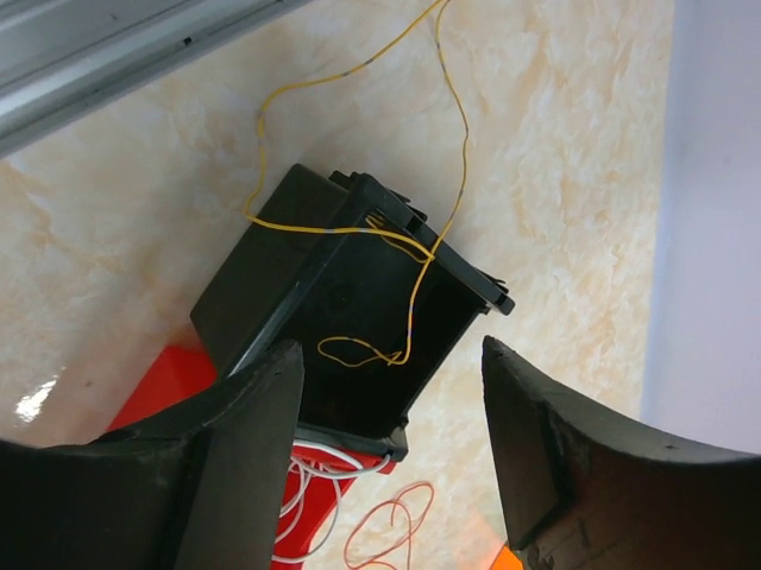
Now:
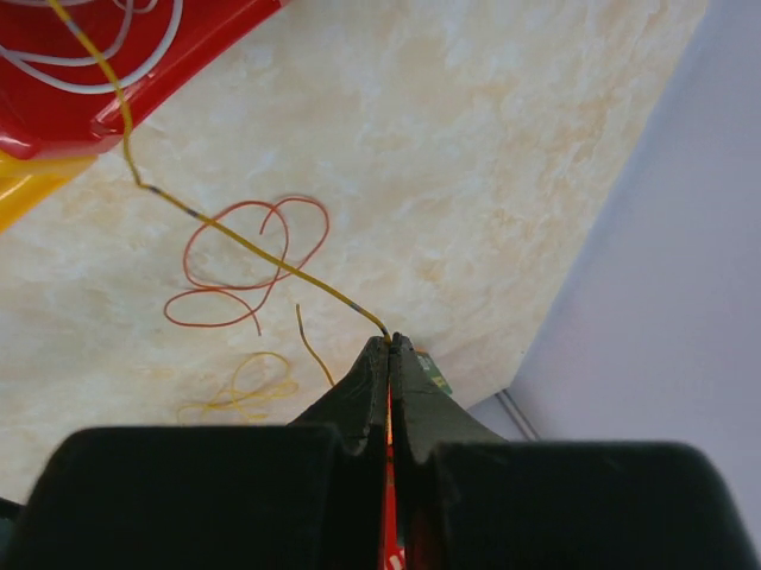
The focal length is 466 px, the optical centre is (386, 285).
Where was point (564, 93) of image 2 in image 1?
[572, 333]
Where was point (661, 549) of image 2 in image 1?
on the gripper
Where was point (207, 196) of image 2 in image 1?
[352, 516]
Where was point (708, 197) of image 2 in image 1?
[727, 349]
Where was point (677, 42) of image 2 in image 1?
[644, 259]
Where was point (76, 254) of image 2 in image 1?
out of view
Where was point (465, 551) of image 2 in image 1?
on the gripper
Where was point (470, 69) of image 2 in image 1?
hidden
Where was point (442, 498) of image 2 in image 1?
on the gripper
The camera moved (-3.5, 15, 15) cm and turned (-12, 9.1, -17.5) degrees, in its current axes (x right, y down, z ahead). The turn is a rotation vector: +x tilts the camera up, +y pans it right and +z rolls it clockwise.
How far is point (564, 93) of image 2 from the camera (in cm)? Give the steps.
In image 1: (572, 333)
Lens distortion: small
Without the rotation = (572, 333) rotated by (12, -9.1, 17.5) degrees = (483, 276)
Parallax in y = 276 - 93 = 183 px
Pixels from centre = 276 - 285 = -9 px
Depth = (focal length × move down - pixels from centre × move ahead) / parallax = (466 × 15 - (-9) × 15) / 183 = (6990 - (-135)) / 183 = 7125 / 183 = 38.9 cm
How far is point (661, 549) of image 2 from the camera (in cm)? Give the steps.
In image 1: it moves with the camera, so can't triangulate
Estimated depth ≈ 2.9 cm
